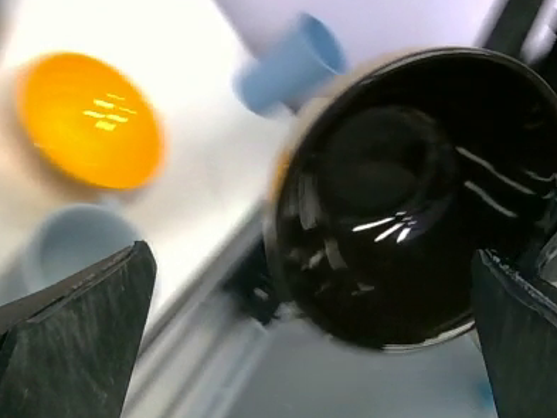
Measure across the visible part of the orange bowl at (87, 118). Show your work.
Physical span ≈ 12.6 cm
Edge pixels: (32, 64), (148, 180)
Apparent span = √((148 - 32)² + (180 - 64)²) = 164 px
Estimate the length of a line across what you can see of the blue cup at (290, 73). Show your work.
Physical span ≈ 14.1 cm
Edge pixels: (253, 110), (331, 34)
Apparent span = √((331 - 253)² + (110 - 34)²) = 109 px
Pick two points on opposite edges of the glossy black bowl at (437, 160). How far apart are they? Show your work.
Physical span ≈ 11.0 cm
Edge pixels: (302, 311), (531, 71)
Apparent span = √((531 - 302)² + (311 - 71)²) = 332 px
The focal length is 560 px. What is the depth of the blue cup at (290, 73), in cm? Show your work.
Depth = focal length × physical span / apparent span = 560 × 14.1 / 109 = 72.4 cm
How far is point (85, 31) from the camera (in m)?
0.551
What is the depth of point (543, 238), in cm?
20.7
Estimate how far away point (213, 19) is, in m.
0.754
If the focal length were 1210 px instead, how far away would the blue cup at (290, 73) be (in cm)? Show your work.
Depth = focal length × physical span / apparent span = 1210 × 14.1 / 109 = 156.5 cm
